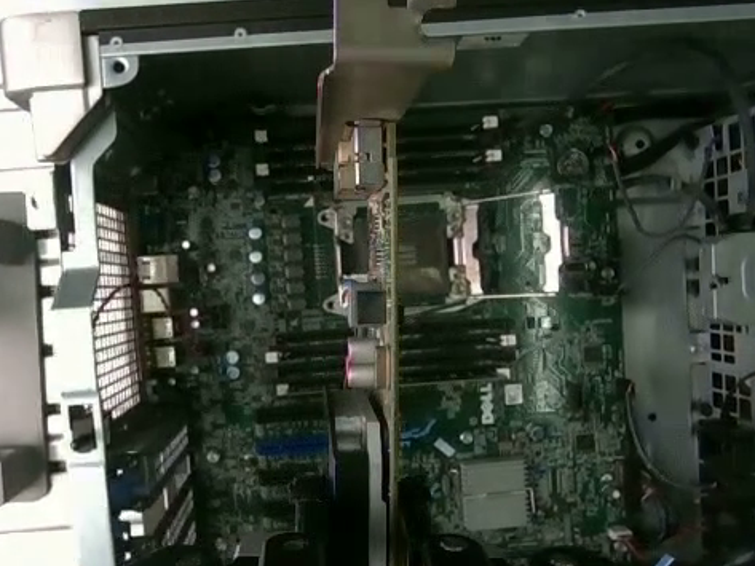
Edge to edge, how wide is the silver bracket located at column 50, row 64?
It's about 3.8 cm across.
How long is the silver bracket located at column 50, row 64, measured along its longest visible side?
5.7 cm, roughly.
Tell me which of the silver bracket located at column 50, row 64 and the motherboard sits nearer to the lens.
The silver bracket, by the look of it.
